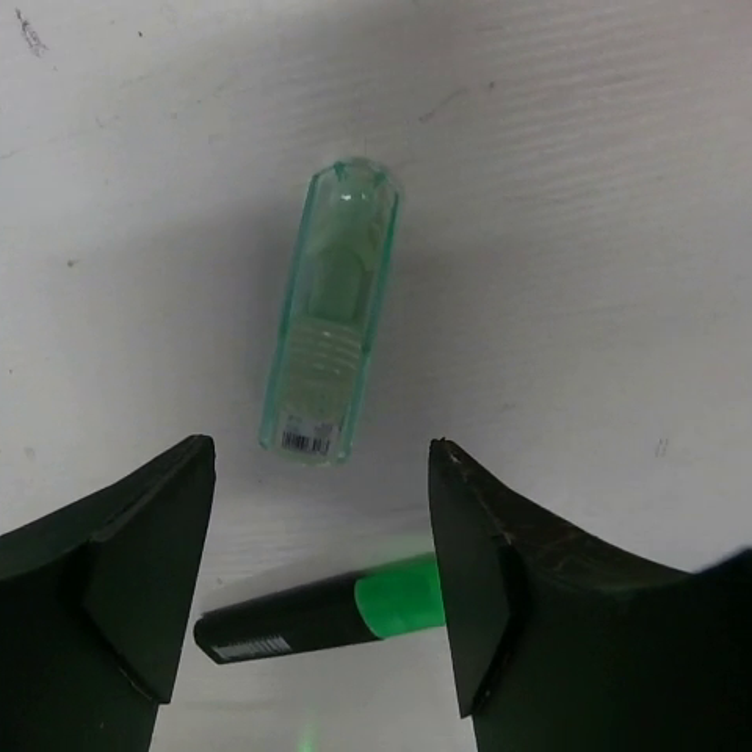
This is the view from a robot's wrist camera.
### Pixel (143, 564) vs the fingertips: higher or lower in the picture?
Lower.

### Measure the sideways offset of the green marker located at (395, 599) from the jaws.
Right by 24 millimeters.

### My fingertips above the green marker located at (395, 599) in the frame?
Yes.

